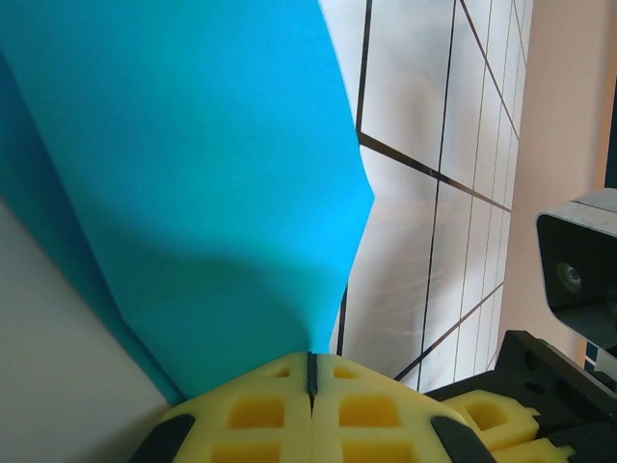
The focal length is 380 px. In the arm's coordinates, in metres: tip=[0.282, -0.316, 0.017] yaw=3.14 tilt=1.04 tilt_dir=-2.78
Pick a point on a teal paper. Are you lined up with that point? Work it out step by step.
Teal paper: at (194, 122)
Spot straight below the gripper: (280, 362)
Gap right in the image ≈ -0.031 m
Gap up in the image ≈ 0.056 m
Image right, in the arm's axes = (cos(yaw), sin(yaw)) = (cos(3.14), sin(3.14)) = (-1.000, 0.002)
Image up, in the arm's axes = (-sin(yaw), cos(yaw)) = (-0.002, -1.000)
Move = gap right × image right + gap up × image up = -0.031 × (-1.000, 0.002) + 0.056 × (-0.002, -1.000) = (0.031, -0.056) m
Target = tip + move = (0.282, -0.316) + (0.031, -0.056) = (0.313, -0.372) m
Length of the move = √(0.031² + (-0.056)²) = 0.064 m
Lined up (within 0.02 m)? 0.064 ≥ 0.02, so no
